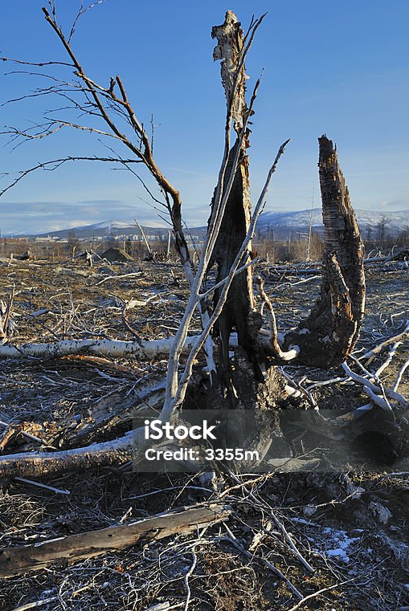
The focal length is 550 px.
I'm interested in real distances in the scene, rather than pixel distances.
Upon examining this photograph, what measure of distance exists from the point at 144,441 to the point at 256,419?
2.42ft

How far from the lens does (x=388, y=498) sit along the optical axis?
334 centimetres

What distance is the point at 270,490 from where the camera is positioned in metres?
3.41

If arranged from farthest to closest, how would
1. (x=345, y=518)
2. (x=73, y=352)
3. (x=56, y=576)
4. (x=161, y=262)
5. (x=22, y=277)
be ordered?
(x=161, y=262) > (x=22, y=277) > (x=73, y=352) > (x=345, y=518) > (x=56, y=576)

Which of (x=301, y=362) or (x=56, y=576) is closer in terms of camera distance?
(x=56, y=576)

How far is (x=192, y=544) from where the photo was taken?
2.86 meters

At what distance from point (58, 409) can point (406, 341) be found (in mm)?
3883

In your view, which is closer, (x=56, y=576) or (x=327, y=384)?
(x=56, y=576)

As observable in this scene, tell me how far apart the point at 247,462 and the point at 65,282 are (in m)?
8.40

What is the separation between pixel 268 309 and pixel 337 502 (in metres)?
1.20

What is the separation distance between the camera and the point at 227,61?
3.05m

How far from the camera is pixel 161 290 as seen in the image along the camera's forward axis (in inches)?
396

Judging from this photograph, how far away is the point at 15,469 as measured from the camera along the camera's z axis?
330 cm

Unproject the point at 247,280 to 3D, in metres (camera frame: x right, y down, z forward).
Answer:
(0.28, -0.16, 3.55)

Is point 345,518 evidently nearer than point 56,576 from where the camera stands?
No

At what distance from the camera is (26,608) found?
8.09 ft

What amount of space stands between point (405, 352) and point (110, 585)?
4169 mm

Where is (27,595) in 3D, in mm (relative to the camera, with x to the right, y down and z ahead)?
(-835, 1370, 2591)

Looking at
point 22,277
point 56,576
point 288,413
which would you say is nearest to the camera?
point 56,576

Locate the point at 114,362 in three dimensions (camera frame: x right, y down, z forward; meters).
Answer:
(-0.76, 0.48, 4.67)

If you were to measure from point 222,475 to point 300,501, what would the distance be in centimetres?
49

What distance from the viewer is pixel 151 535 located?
2.93 m

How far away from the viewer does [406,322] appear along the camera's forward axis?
6530mm
